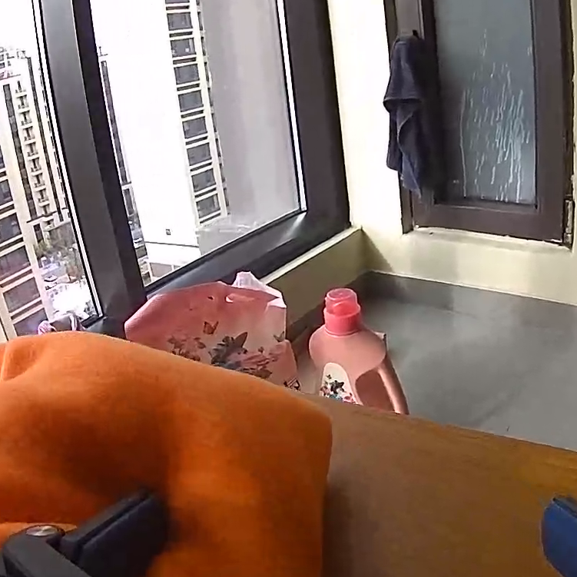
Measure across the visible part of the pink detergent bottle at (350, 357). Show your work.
Physical span: about 13.5 cm
Opposite edges: (313, 370), (388, 346)
Apparent span = sqrt((388 - 313)^2 + (370 - 346)^2) = 79 px
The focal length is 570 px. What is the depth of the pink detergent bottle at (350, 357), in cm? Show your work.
Distance = focal length * physical span / apparent span = 570 * 13.5 / 79 = 97.4 cm
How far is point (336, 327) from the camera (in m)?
0.92
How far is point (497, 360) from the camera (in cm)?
131.6
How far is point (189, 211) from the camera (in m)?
1.38
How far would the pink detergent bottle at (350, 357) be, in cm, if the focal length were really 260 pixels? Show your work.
Distance = focal length * physical span / apparent span = 260 * 13.5 / 79 = 44.4 cm
